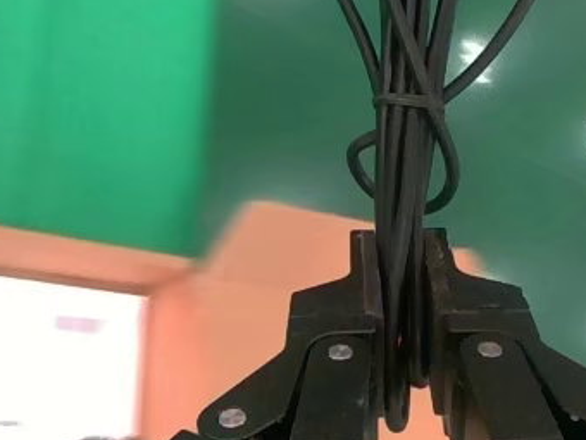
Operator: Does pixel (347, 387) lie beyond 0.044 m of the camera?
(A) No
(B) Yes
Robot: (B)
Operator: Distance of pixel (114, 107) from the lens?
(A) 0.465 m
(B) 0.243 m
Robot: (A)
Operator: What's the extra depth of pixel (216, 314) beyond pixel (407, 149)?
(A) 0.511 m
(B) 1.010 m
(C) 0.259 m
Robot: (C)
